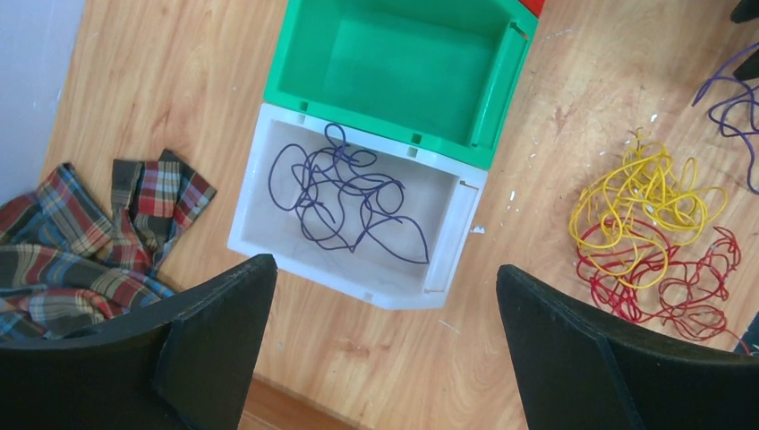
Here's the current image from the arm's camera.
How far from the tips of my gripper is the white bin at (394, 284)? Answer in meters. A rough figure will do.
0.17

